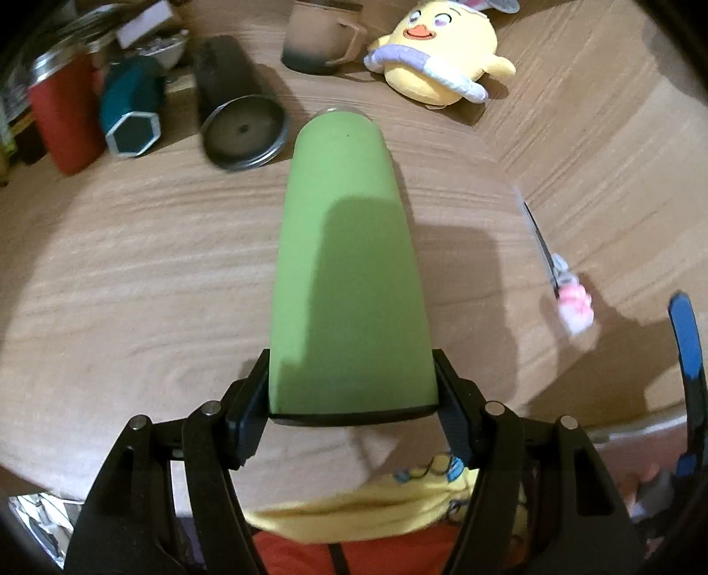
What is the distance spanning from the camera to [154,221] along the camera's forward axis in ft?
0.457

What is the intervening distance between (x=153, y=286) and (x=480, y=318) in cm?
21.3

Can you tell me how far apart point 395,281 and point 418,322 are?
17 millimetres

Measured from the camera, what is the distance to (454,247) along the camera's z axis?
20.1 centimetres

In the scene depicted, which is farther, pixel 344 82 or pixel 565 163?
pixel 344 82

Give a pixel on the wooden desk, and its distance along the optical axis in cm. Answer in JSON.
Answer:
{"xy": [132, 265], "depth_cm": 12.4}

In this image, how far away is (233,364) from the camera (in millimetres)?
122

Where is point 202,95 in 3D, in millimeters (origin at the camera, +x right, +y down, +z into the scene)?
(-105, -134, 132)

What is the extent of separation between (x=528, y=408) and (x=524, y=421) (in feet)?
0.440

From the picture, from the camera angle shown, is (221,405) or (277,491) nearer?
(221,405)

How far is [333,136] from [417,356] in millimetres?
112

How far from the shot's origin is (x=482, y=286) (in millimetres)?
193

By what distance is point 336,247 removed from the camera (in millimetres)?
94

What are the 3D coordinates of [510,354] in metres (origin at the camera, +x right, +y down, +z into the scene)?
(0.119, 0.050, 0.174)

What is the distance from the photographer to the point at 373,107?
27.1 cm

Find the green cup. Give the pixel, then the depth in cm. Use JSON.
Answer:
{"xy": [349, 265], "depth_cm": 9.1}

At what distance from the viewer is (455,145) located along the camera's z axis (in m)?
0.288

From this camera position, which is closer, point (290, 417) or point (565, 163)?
point (290, 417)

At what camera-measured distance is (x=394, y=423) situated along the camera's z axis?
0.133 m
